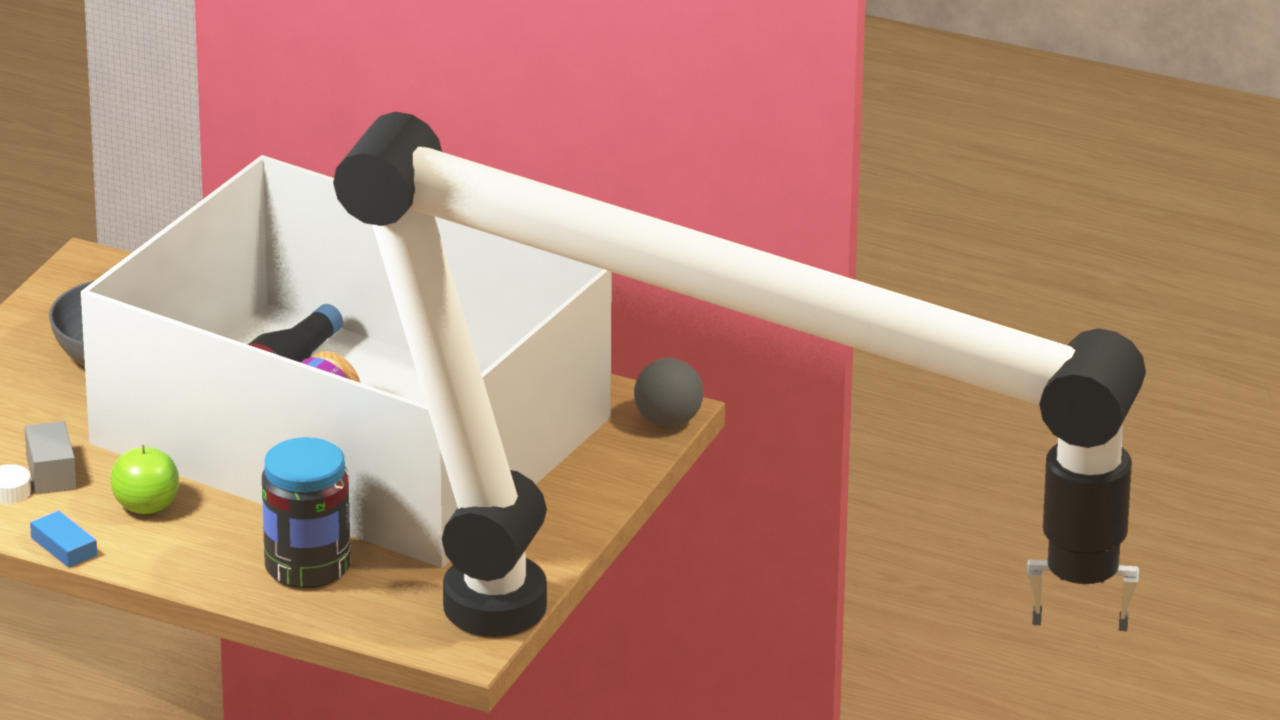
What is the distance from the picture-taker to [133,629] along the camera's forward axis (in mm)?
6256

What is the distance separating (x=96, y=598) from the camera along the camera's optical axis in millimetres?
4933

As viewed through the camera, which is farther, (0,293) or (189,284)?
(0,293)

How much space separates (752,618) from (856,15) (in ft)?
2.481

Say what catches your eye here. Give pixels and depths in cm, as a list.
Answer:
- block [50,457]: 502.2 cm
- ball [668,392]: 510.0 cm

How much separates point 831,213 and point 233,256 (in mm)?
609

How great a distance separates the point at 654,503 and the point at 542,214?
1.742ft

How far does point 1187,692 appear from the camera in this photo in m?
6.168

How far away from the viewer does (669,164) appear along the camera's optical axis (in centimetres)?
543.4

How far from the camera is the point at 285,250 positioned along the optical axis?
5.275 metres

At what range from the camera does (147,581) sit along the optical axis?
16.129 feet

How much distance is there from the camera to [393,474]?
491.5 cm

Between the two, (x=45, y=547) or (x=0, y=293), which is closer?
(x=45, y=547)

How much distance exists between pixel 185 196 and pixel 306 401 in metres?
1.595

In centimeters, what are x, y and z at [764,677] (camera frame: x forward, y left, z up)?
(571.5, -13.3, -33.9)

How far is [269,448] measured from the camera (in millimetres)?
4985

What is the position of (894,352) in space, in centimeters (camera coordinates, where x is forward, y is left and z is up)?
(455.7, -21.7, 0.6)

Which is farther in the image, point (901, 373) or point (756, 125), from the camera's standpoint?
point (901, 373)
